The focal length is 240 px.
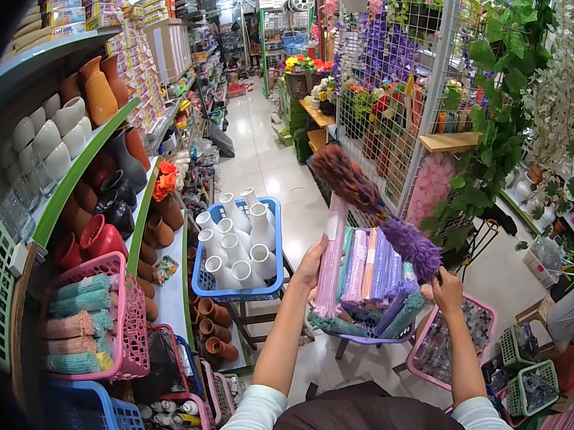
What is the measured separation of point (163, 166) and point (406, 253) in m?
1.114

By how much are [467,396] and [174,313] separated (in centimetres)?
109.2

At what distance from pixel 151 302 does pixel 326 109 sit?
1.738 metres

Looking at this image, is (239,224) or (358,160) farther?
(358,160)

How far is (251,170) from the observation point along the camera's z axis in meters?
2.519

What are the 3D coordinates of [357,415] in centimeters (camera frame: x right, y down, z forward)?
(7.7, 26.7, 22.1)

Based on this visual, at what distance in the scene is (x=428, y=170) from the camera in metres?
0.761

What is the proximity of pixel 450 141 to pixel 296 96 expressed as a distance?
1798 millimetres

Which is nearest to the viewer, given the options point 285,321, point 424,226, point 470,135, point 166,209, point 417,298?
point 285,321

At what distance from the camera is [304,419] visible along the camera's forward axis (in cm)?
22.7

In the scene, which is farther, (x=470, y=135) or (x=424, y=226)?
(x=424, y=226)

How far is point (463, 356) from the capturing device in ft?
1.061

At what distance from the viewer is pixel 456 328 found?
37.0 centimetres

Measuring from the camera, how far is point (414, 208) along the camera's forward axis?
0.873m

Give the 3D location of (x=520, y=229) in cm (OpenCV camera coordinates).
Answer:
(222.9, 14.7, 146.2)

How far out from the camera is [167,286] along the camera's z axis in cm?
102.5

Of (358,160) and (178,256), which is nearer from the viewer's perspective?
(178,256)

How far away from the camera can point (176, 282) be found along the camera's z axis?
1037mm

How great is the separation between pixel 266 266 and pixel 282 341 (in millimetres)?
384

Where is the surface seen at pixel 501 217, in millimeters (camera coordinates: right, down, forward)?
(2039, 21, 1603)

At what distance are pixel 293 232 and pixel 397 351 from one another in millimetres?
1281

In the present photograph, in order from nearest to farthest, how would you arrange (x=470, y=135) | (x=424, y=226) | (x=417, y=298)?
(x=417, y=298) < (x=470, y=135) < (x=424, y=226)

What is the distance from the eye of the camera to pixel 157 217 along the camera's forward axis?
1106 mm
